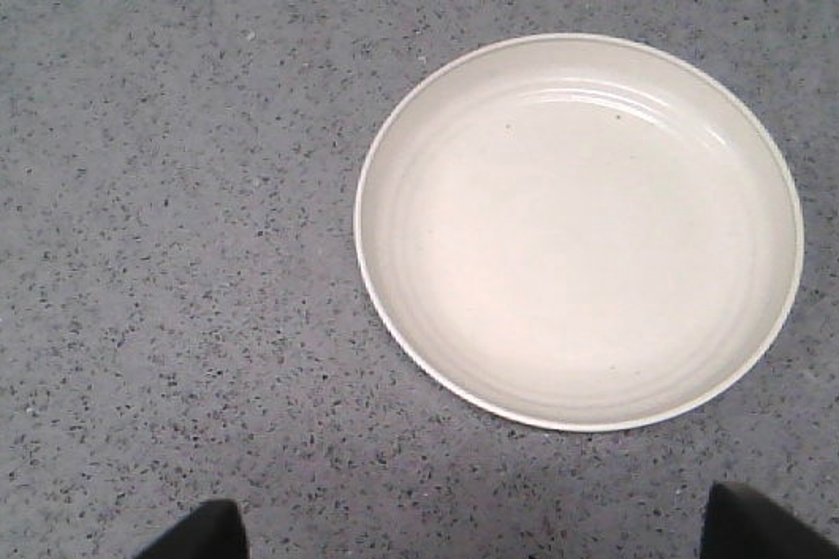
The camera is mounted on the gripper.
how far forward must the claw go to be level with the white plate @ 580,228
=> 257 mm.
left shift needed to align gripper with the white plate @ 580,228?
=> No
